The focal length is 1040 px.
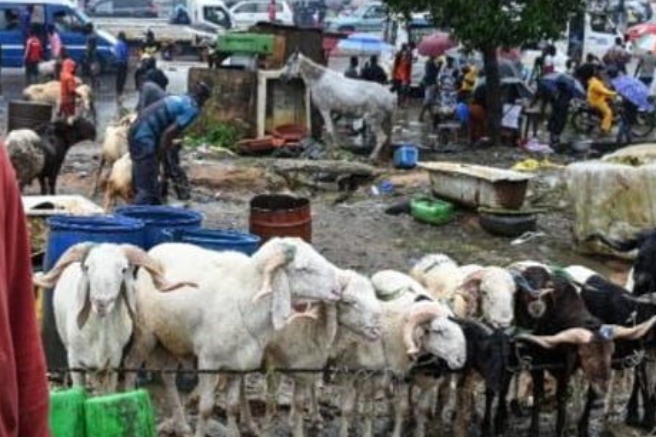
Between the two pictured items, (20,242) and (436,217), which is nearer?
(20,242)

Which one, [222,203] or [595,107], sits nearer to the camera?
[222,203]

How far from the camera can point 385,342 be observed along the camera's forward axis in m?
6.71

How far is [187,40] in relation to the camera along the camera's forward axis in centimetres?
3197

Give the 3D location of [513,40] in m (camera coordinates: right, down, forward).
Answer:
(3.09, -2.96, 17.67)

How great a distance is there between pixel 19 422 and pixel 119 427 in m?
2.91

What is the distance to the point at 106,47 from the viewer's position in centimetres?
2703

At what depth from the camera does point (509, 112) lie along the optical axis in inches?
775

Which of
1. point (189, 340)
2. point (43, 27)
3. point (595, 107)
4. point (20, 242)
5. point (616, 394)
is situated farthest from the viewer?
point (43, 27)

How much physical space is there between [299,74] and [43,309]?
1135 centimetres

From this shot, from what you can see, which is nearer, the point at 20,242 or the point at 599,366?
the point at 20,242

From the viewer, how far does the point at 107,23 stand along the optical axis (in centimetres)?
3635

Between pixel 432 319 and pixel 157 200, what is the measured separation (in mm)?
5667

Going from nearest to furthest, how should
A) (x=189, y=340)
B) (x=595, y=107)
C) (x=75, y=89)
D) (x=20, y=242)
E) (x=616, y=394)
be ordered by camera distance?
(x=20, y=242), (x=189, y=340), (x=616, y=394), (x=75, y=89), (x=595, y=107)

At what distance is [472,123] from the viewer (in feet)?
64.2

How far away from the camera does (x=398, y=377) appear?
6.78m

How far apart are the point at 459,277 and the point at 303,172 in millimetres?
7675

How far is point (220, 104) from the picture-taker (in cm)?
1838

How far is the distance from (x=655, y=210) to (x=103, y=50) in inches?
715

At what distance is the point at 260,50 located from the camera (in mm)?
20001

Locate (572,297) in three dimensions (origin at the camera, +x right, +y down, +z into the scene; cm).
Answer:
(165, 54, 710)

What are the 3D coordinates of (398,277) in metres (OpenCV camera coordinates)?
(0.51, 0.43, 7.61)

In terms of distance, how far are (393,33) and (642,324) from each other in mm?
27662
